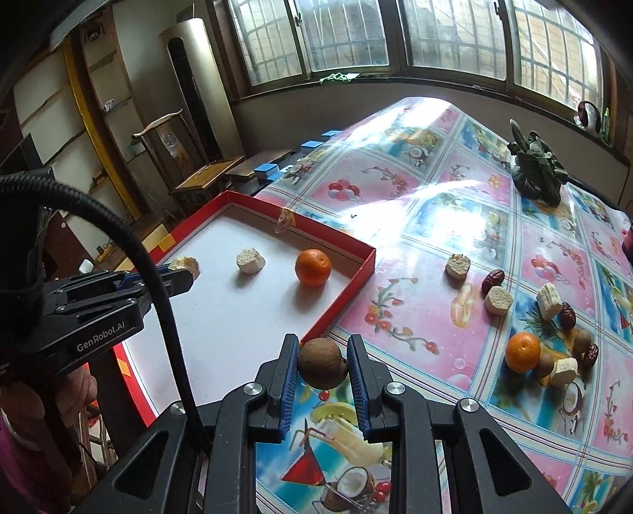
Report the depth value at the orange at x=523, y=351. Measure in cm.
13.3 cm.
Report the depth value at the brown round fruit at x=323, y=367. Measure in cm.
10.4 cm.
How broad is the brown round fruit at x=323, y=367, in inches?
0.8 in.
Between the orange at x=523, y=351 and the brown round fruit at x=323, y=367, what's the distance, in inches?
6.3 in.
